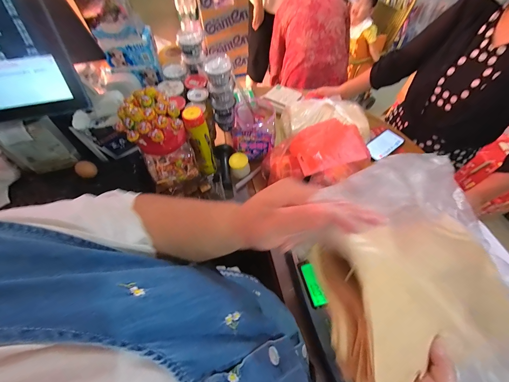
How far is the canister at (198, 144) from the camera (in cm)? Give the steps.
Edges: (188, 105), (213, 174)
Physical size ≈ 20.5 cm
Size in the image = √((213 − 188)² + (174 − 105)²) = 73 px
Focal length ≈ 230 px
Distance = focal length × physical size / size in the image = 230 × 20.5 / 73 = 64.6 cm
